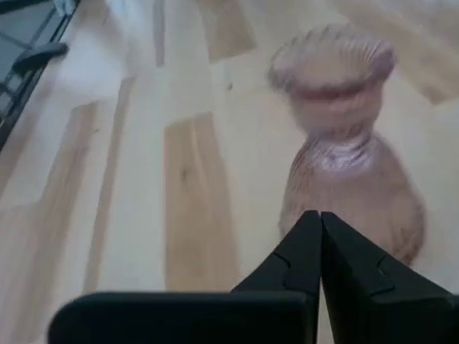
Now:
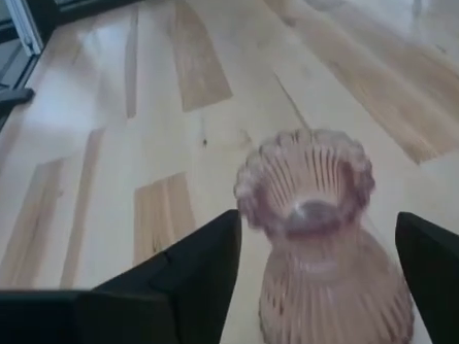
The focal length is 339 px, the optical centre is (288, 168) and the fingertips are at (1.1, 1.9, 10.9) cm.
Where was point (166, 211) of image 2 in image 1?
[194, 145]
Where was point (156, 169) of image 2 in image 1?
[185, 109]
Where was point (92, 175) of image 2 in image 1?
[124, 115]
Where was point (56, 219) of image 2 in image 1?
[92, 151]
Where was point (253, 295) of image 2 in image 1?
[274, 213]
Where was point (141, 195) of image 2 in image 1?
[171, 131]
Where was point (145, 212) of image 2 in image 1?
[175, 145]
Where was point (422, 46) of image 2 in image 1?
[448, 3]
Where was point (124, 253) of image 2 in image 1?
[155, 180]
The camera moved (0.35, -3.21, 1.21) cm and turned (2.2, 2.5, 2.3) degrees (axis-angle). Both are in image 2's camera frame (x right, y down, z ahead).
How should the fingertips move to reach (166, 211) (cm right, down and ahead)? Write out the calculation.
In image 1: (194, 145)
Lens distortion: small
Corrected for the turn = (194, 145) rotated by (-2.2, -2.5, -2.3) degrees = (177, 162)
Parallax in y = 162 - 211 = -49 px
Pixels from centre = 162 - 168 = -6 px
Depth = (focal length * move down - pixels from centre * move ahead) / parallax = (339 * (-3.21) - (-6) * 1.21) / (-49) = (-1088.19 - (-7.26)) / (-49) = -1080.93 / (-49) = 22.1 cm
Right of the camera = (x - centre x) * depth / focal length = (166 - 288) * 22.1 / 339 = -8.0 cm
Down from the camera = (y - centre y) * depth / focal length = (211 - 168) * 22.1 / 339 = 2.8 cm
Offset = (right, down, depth) - fingertips = (-8.0, 2.8, 22.1) - (1.1, 1.9, 10.9) = (-9.1, 0.9, 11.2) cm
Would closing now pinch that exact spot? no
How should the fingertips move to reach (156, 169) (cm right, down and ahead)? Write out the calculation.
In image 1: (185, 109)
Lens distortion: small
Corrected for the turn = (185, 109) rotated by (-2.2, -2.5, -2.3) degrees = (167, 126)
Parallax in y = 126 - 169 = -43 px
Pixels from centre = 126 - 168 = -42 px
Depth = (focal length * move down - pixels from centre * move ahead) / parallax = (339 * (-3.21) - (-42) * 1.21) / (-43) = (-1088.19 - (-50.82)) / (-43) = -1037.37 / (-43) = 24.1 cm
Right of the camera = (x - centre x) * depth / focal length = (156 - 288) * 24.1 / 339 = -9.4 cm
Down from the camera = (y - centre y) * depth / focal length = (169 - 168) * 24.1 / 339 = 0.1 cm
Offset = (right, down, depth) - fingertips = (-9.4, 0.1, 24.1) - (1.1, 1.9, 10.9) = (-10.5, -1.8, 13.2) cm
Would closing now pinch that exact spot? no
